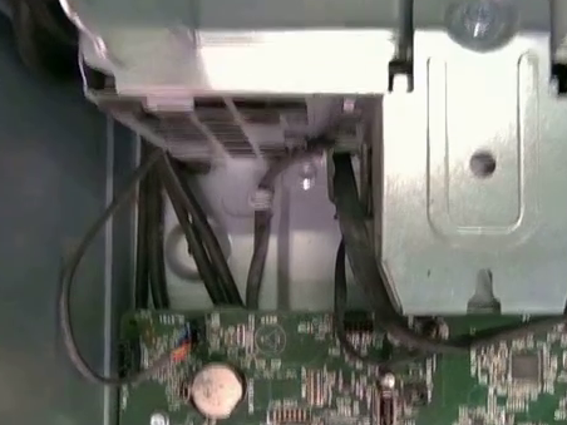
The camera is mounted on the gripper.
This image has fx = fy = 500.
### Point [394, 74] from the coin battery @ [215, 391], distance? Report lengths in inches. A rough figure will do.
5

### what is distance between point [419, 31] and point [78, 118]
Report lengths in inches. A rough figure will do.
5

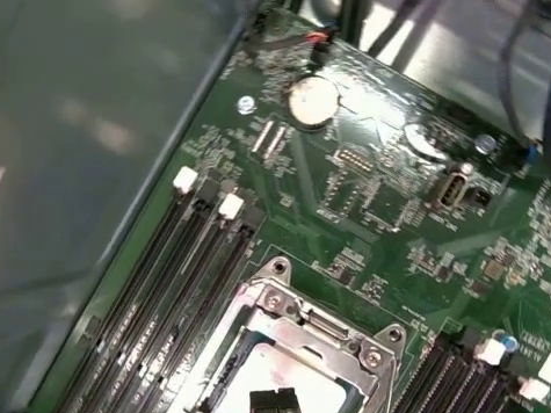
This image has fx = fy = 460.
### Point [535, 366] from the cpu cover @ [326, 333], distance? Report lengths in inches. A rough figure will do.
4

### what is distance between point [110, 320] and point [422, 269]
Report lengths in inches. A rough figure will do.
5

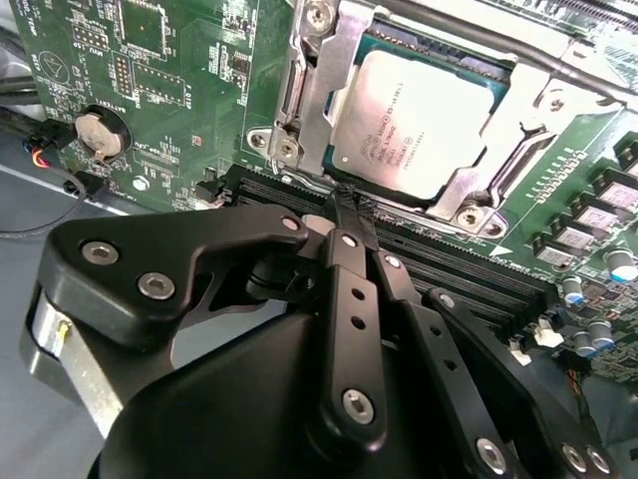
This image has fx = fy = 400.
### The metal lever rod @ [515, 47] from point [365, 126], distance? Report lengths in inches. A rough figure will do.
2

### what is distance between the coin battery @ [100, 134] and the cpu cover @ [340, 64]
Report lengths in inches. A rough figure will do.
4

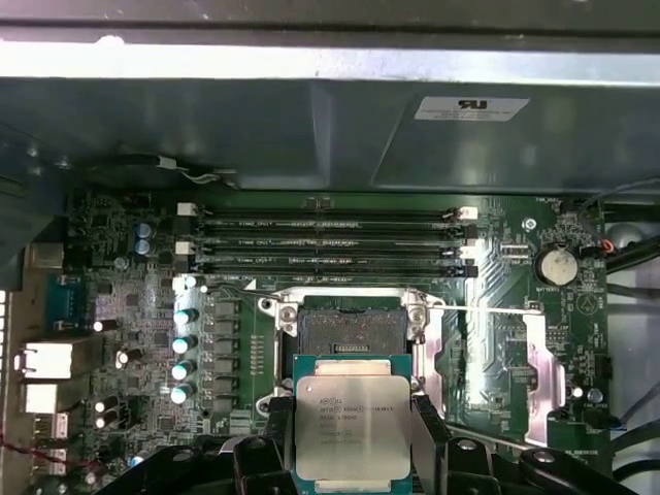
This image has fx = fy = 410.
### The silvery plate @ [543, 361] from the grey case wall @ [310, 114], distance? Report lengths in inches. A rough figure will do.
6

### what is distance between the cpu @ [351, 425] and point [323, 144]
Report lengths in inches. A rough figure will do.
4

